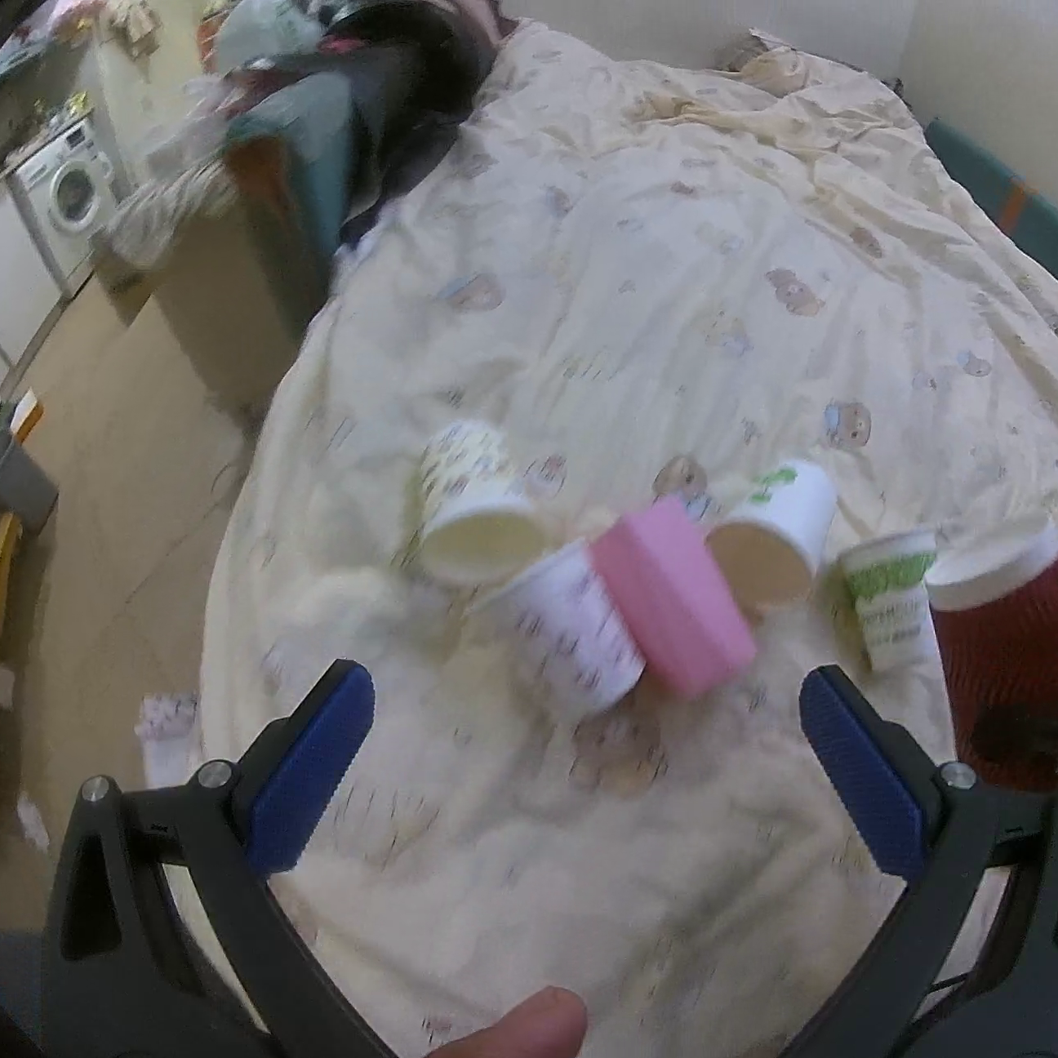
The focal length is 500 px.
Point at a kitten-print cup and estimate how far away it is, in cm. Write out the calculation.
Location: (480, 535)
Edge pixels: (421, 525), (521, 483)
Apparent size = √((521 - 421)² + (525 - 483)²) = 108 px
Real size ≈ 5.6 cm
Depth = focal length × real size / apparent size = 500 × 5.6 / 108 = 25.9 cm
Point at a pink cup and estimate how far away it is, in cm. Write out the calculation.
Location: (665, 583)
Edge pixels: (628, 515), (720, 684)
Apparent size = √((720 - 628)² + (684 - 515)²) = 192 px
Real size ≈ 9.7 cm
Depth = focal length × real size / apparent size = 500 × 9.7 / 192 = 25.3 cm
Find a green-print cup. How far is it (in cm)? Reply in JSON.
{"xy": [883, 571], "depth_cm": 26.7}
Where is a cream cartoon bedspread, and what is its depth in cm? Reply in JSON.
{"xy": [647, 266], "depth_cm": 44.6}
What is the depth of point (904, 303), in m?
0.483
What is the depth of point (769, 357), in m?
0.406
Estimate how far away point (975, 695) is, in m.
0.127
